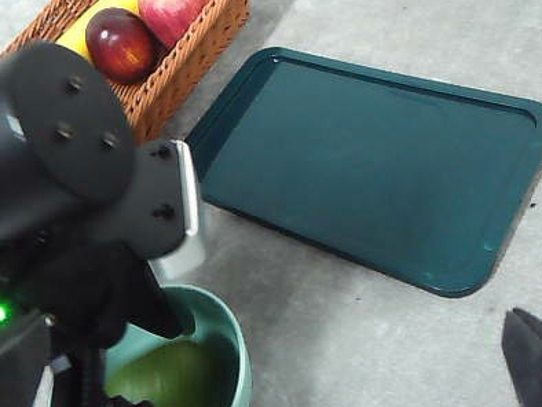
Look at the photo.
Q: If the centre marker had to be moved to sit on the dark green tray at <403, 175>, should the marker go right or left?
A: right
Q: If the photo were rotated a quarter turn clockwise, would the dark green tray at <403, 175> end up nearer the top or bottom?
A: bottom
